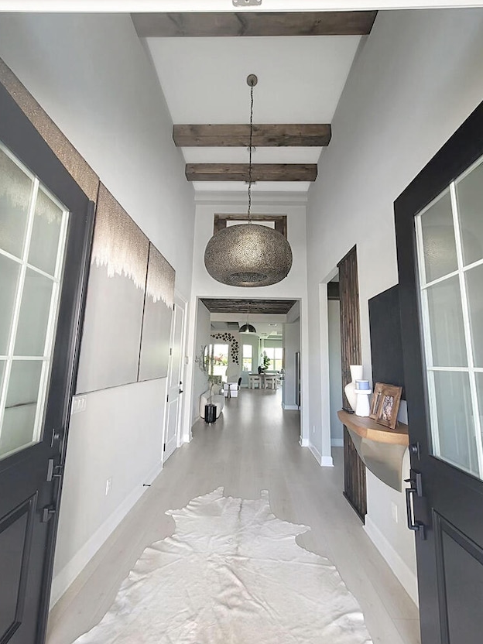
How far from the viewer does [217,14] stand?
8.95 ft

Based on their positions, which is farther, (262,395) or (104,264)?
(262,395)

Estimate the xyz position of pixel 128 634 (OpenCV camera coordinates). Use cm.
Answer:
(-56, 155, 145)

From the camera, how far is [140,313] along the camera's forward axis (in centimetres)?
284

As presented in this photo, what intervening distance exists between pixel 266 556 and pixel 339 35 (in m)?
4.57

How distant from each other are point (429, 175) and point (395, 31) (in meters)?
1.85

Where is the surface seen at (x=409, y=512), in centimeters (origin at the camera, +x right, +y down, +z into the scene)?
(74, 84, 128)

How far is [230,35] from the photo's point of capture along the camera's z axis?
272 centimetres

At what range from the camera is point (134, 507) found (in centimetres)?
274

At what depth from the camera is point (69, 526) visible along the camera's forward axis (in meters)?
1.81

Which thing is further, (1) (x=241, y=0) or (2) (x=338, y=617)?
(2) (x=338, y=617)

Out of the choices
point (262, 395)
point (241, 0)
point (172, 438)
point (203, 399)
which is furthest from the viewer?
point (262, 395)

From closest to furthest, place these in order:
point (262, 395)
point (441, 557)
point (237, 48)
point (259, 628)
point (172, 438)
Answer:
1. point (441, 557)
2. point (259, 628)
3. point (237, 48)
4. point (172, 438)
5. point (262, 395)

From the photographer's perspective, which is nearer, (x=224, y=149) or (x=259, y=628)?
(x=259, y=628)

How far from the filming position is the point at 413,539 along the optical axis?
181cm

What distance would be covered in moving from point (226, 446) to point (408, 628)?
3428mm

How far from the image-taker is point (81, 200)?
1537mm

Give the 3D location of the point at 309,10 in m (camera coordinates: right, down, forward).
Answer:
(0.18, -0.82, 0.77)

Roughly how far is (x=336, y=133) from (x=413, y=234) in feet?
10.2

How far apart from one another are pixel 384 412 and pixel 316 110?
380 cm

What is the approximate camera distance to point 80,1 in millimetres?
762

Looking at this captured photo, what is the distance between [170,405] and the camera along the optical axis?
14.0ft

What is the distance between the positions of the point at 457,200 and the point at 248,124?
371cm
